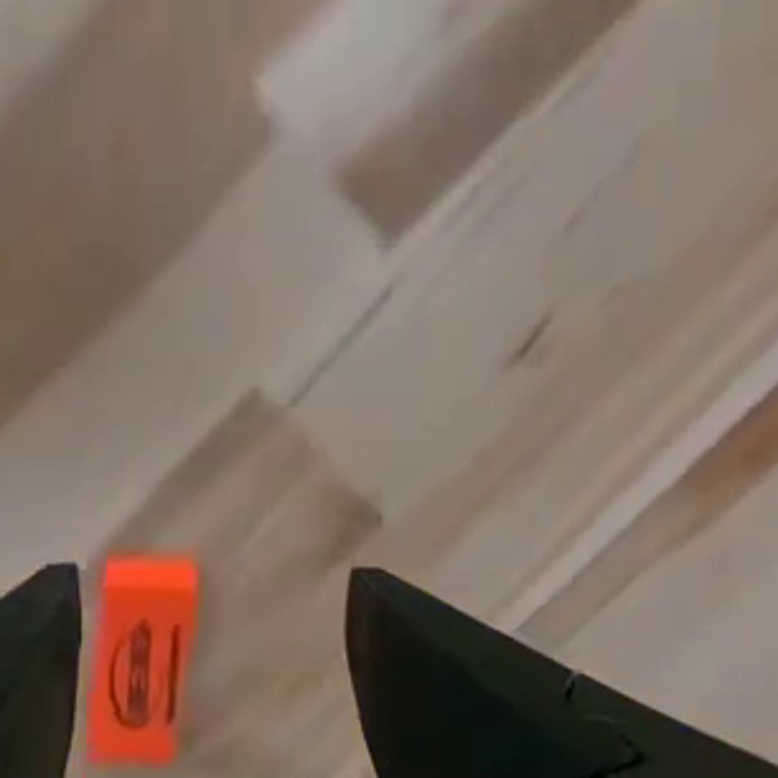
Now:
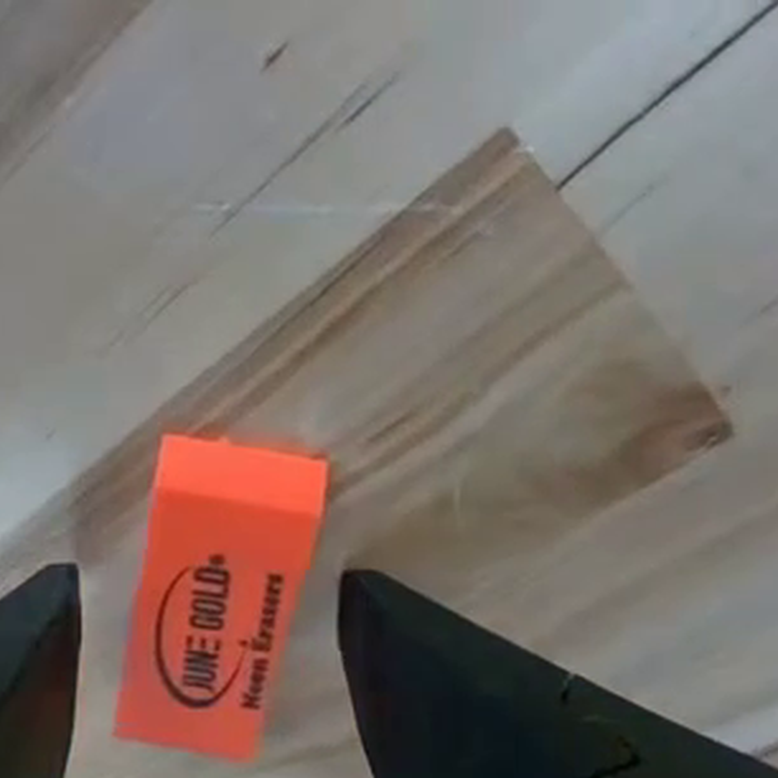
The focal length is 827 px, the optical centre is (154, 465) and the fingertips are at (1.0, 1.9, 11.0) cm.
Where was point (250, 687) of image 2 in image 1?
[172, 704]
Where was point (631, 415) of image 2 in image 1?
[335, 521]
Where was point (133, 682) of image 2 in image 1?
[93, 714]
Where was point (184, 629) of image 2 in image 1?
[126, 672]
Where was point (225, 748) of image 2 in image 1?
[153, 758]
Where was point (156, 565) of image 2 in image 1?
[107, 632]
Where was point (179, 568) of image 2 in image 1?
[121, 632]
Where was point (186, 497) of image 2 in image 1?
[122, 588]
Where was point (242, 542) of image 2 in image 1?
[156, 611]
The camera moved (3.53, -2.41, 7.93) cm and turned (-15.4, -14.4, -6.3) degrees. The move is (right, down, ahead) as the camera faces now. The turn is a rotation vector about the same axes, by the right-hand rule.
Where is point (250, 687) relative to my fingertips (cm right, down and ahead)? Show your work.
In image 1: (172, 704)
Lens distortion: small
Without the rotation = (172, 704) rotated by (15.4, 14.4, 6.3) degrees = (367, 491)
Shift in y = 491 - 687 = -196 px
Pixels from centre = 491 - 465 = 26 px
Depth = (focal length * move down - pixels from centre * move ahead) / shift = (827 * (-2.41) - 26 * 7.93) / (-196) = (-1993.07 - 206.18) / (-196) = -2199.25 / (-196) = 11.2 cm
Right of the camera = (x - centre x) * depth / focal length = (250 - 154) * 11.2 / 827 = 1.3 cm
Down from the camera = (y - centre y) * depth / focal length = (687 - 465) * 11.2 / 827 = 3.0 cm
Offset = (right, down, depth) - fingertips = (1.3, 3.0, 11.2) - (1.0, 1.9, 11.0) = (0.3, 1.1, 0.2) cm
Between the fingers? maybe
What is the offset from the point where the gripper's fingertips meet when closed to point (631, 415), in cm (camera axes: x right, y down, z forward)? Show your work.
In image 1: (335, 521)
Lens distortion: small
Without the rotation = (335, 521) rotated by (15.4, 14.4, 6.3) degrees = (581, 325)
Shift in y = 325 - 415 = -90 px
Pixels from centre = 325 - 465 = -140 px
Depth = (focal length * move down - pixels from centre * move ahead) / shift = (827 * (-2.41) - (-140) * 7.93) / (-90) = (-1993.07 - (-1110.2)) / (-90) = -882.87 / (-90) = 9.8 cm
Right of the camera = (x - centre x) * depth / focal length = (631 - 154) * 9.8 / 827 = 5.7 cm
Down from the camera = (y - centre y) * depth / focal length = (415 - 465) * 9.8 / 827 = -0.6 cm
Offset = (right, down, depth) - fingertips = (5.7, -0.6, 9.8) - (1.0, 1.9, 11.0) = (4.7, -2.5, -1.2) cm
Between the fingers? no
